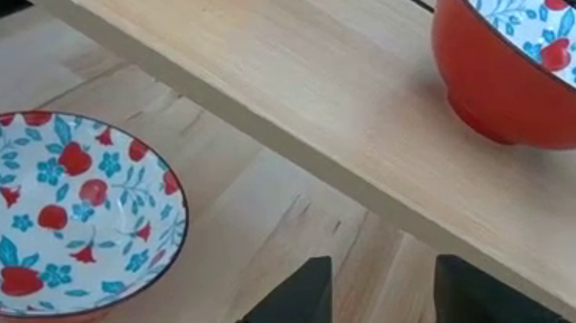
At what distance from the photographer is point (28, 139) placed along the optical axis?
0.924 feet

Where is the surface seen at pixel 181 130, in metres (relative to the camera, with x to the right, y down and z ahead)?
(-0.077, -0.023, 0.388)

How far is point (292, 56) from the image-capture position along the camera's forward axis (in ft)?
0.751

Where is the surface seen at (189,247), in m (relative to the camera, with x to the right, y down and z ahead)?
(-0.060, 0.054, 0.319)

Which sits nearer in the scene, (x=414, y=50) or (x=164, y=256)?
(x=164, y=256)

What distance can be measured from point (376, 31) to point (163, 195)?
5.81 inches

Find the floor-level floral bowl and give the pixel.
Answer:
(38, 212)

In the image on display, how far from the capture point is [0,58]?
375 millimetres

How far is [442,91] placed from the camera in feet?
0.860

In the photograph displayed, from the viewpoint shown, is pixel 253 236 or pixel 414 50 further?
pixel 253 236

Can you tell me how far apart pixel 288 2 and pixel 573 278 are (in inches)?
7.37

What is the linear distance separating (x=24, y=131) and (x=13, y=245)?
0.194 feet

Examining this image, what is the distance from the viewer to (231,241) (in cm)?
33.3

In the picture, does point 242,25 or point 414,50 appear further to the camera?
point 414,50

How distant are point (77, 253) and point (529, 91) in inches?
9.45

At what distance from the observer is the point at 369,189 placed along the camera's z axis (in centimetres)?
19.0

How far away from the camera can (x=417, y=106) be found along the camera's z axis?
0.240 m

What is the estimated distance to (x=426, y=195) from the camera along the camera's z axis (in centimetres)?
19.5
